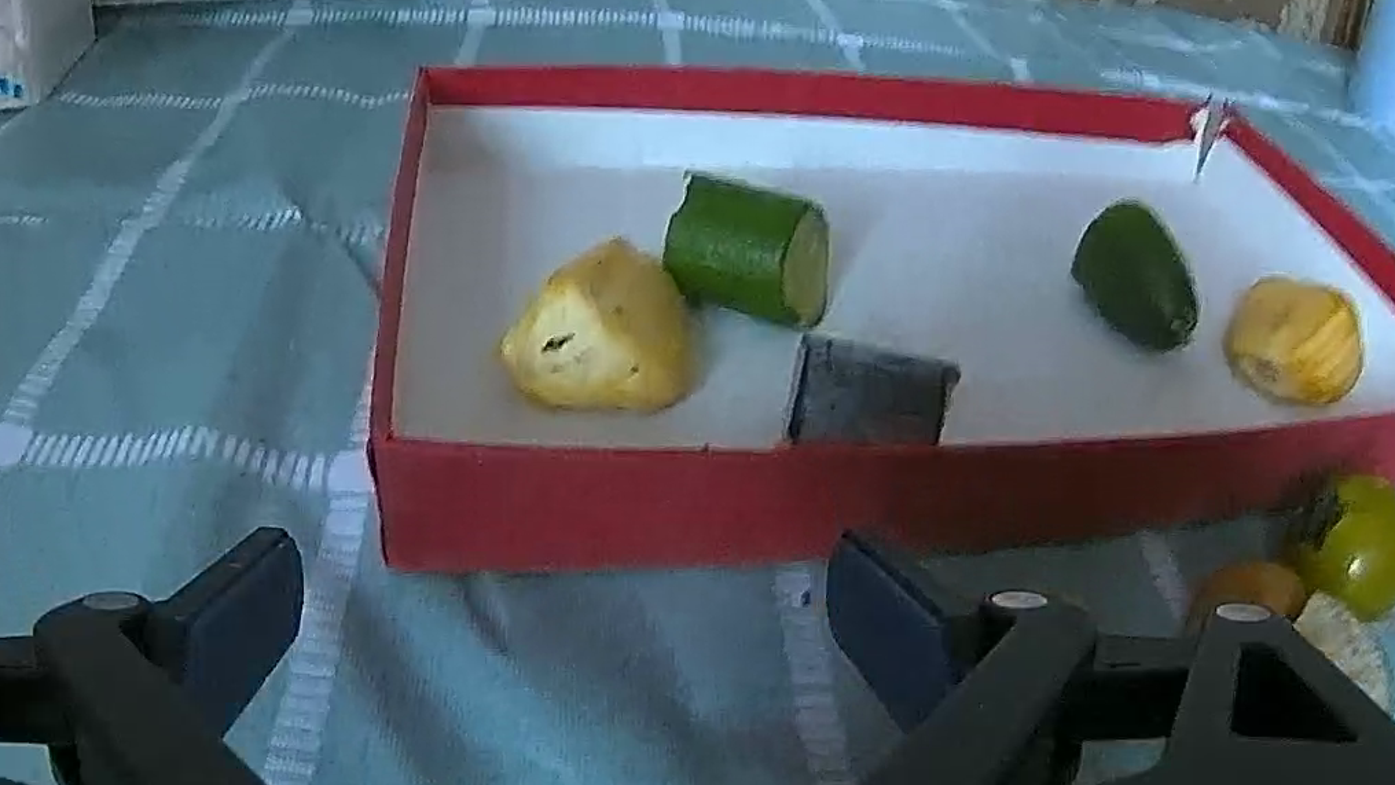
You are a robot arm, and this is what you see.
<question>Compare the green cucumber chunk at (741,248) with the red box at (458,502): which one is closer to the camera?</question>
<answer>red box</answer>
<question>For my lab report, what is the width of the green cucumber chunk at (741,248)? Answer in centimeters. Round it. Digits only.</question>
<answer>3</answer>
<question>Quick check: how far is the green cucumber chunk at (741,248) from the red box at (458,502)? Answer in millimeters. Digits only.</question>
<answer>104</answer>
